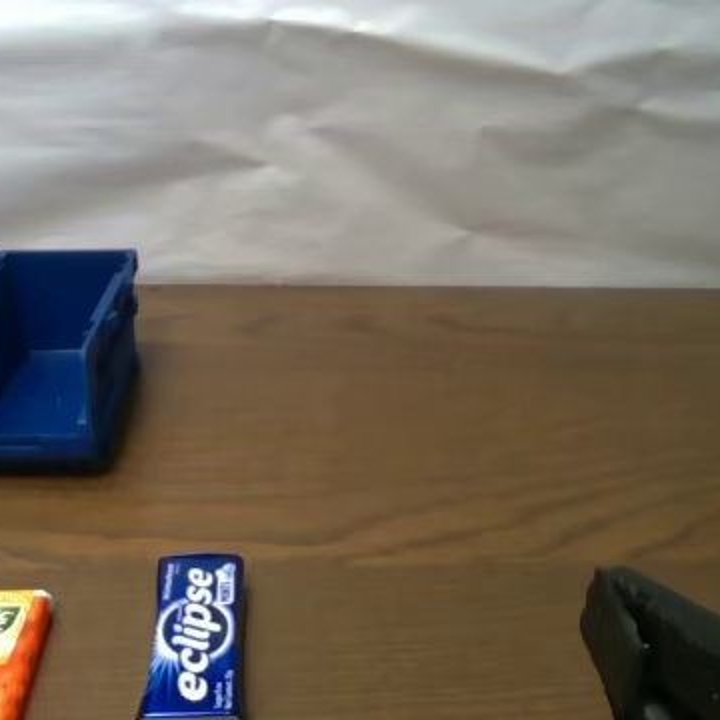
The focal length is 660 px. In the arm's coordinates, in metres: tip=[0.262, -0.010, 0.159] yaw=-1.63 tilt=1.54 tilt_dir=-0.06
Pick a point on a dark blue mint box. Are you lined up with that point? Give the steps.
Dark blue mint box: at (195, 677)
Going straight down, the gripper lands: below the image
Gap right in the image ≈ -0.035 m
Gap up in the image ≈ 0.083 m
Image right, in the arm's axes = (cos(yaw), sin(yaw)) = (cos(-1.63), sin(-1.63)) = (-0.059, -0.998)
Image up, in the arm's axes = (-sin(yaw), cos(yaw)) = (0.998, -0.059)
Move = gap right × image right + gap up × image up = -0.035 × (-0.059, -0.998) + 0.083 × (0.998, -0.059) = (0.085, 0.030) m
Target = tip + move = (0.262, -0.010) + (0.085, 0.030) = (0.347, 0.020) m
Length of the move = √(0.085² + 0.030²) = 0.090 m
Lined up (within 0.02 m)? 0.090 ≥ 0.02, so no
